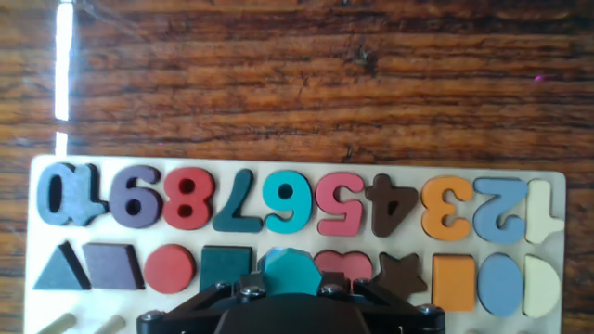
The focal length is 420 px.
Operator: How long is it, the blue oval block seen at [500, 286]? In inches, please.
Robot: 1.7 in.
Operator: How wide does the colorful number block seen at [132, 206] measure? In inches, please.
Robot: Probably around 1.4 in.
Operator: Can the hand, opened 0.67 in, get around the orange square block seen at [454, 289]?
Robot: no
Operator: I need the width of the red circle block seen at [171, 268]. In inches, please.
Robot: It measures about 1.5 in.
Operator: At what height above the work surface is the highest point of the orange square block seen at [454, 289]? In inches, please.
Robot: Its top is 0.6 in up.
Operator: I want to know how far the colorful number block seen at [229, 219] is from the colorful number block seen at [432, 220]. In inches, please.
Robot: I'd say 5.9 in.
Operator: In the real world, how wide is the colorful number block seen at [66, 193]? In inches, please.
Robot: Best guess: 1.7 in.
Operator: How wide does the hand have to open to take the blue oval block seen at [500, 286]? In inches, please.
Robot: Around 1.2 in, I'd say.
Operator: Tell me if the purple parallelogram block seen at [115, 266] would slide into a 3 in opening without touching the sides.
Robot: yes
